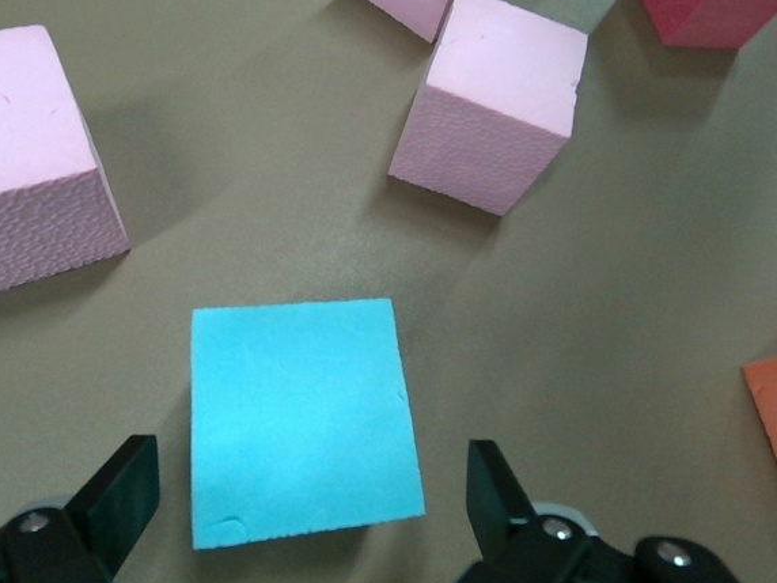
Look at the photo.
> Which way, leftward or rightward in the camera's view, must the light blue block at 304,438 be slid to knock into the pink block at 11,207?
leftward
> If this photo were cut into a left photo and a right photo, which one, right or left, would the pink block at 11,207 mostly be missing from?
right
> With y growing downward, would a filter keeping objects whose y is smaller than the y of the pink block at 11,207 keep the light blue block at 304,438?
no
